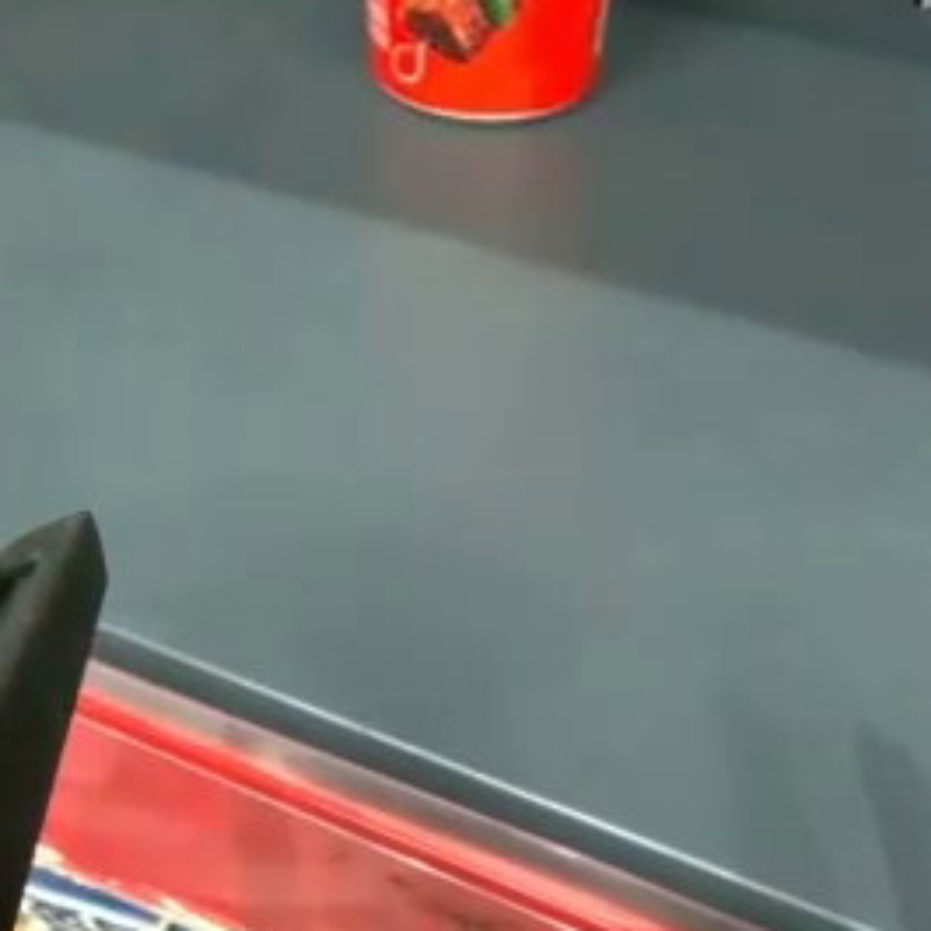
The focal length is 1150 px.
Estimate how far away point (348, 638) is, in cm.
19.0
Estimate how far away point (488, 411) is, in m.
0.223
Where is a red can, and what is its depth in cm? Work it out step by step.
Position in the image: (481, 26)
Edges: (372, 42), (600, 42)
Apparent span = 600 - 372 = 228 px
Real span ≈ 5.7 cm
Depth = focal length · real span / apparent span = 1150 · 5.7 / 228 = 28.8 cm
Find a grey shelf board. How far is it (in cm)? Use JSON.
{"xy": [551, 414], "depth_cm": 22.3}
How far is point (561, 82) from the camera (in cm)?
28.9
